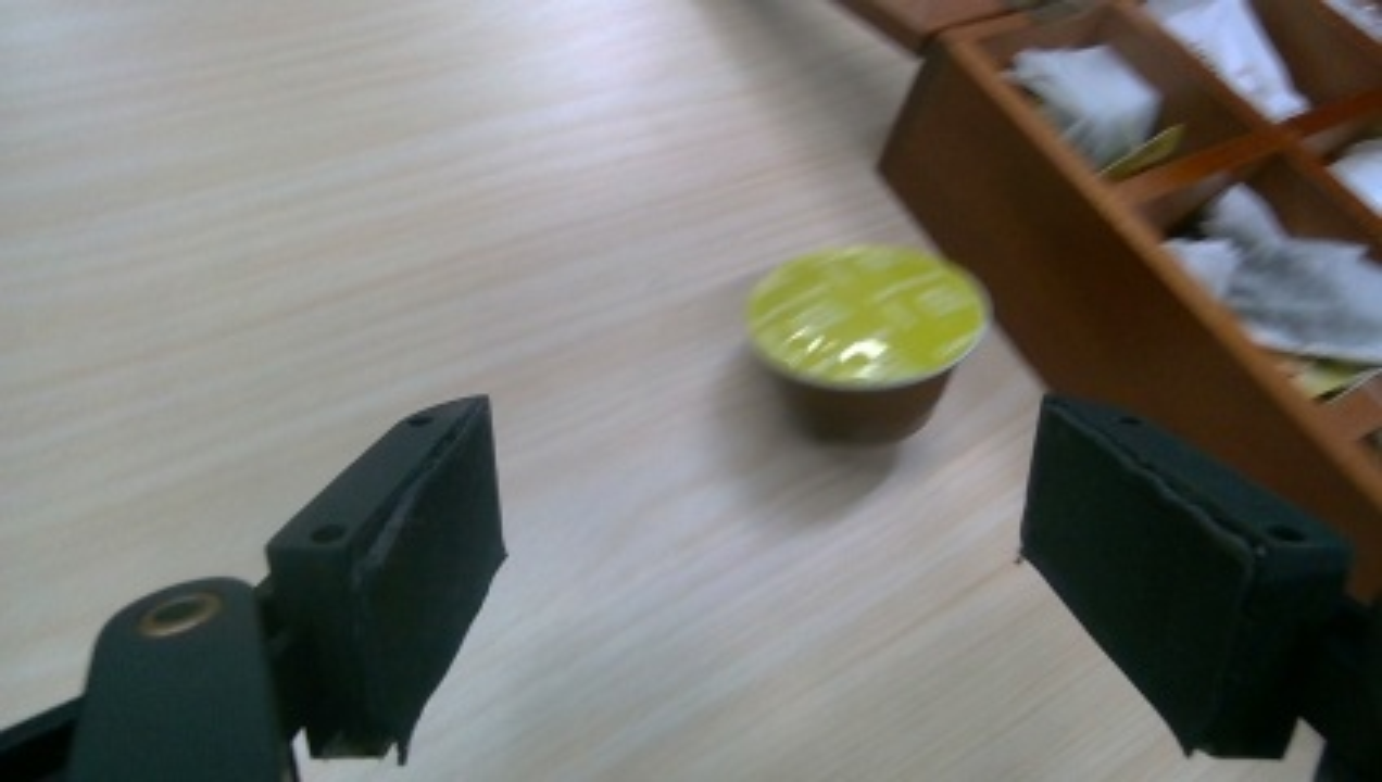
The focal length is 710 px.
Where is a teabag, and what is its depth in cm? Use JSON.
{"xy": [1100, 105], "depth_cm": 18.6}
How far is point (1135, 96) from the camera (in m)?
0.197
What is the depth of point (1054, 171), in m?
0.169
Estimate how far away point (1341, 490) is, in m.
0.136
